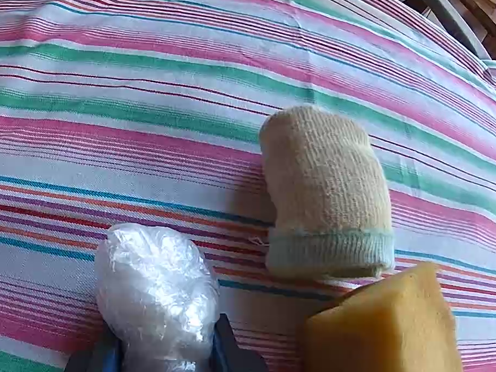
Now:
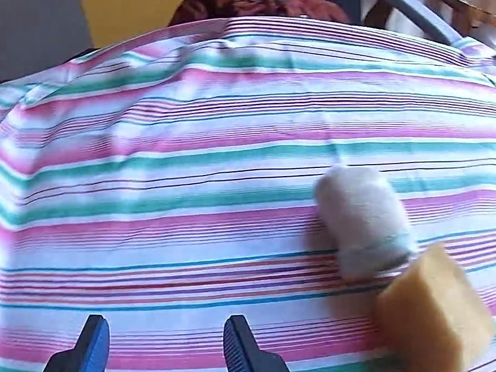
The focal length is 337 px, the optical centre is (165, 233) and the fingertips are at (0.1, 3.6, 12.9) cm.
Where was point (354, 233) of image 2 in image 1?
[305, 206]
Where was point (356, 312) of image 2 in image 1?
[277, 326]
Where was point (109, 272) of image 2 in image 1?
out of view
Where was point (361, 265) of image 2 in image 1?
[304, 258]
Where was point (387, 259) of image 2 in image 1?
[348, 262]
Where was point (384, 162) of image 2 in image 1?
[373, 134]
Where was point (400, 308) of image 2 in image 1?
[350, 342]
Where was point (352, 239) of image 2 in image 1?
[300, 215]
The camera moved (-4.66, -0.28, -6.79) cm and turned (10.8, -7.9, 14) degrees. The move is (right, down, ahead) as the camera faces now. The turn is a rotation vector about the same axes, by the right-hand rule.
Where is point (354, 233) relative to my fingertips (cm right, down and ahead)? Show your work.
In image 1: (305, 206)
Lens distortion: too large to triangulate
Depth ≈ 17.8 cm
Right of the camera ≈ 11.3 cm
Down from the camera ≈ 0.0 cm
Offset = (right, down, depth) − fingertips = (11.3, 0.0, 17.8) − (0.1, 3.6, 12.9) = (11.2, -3.6, 4.9) cm
Between the fingers? no
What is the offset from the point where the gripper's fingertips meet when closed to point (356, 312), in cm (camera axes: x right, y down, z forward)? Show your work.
In image 1: (277, 326)
Lens distortion: too large to triangulate
Depth ≈ 18.1 cm
Right of the camera ≈ 11.9 cm
Down from the camera ≈ 4.9 cm
Offset = (right, down, depth) − fingertips = (11.9, 4.9, 18.1) − (0.1, 3.6, 12.9) = (11.8, 1.3, 5.2) cm
Between the fingers? no
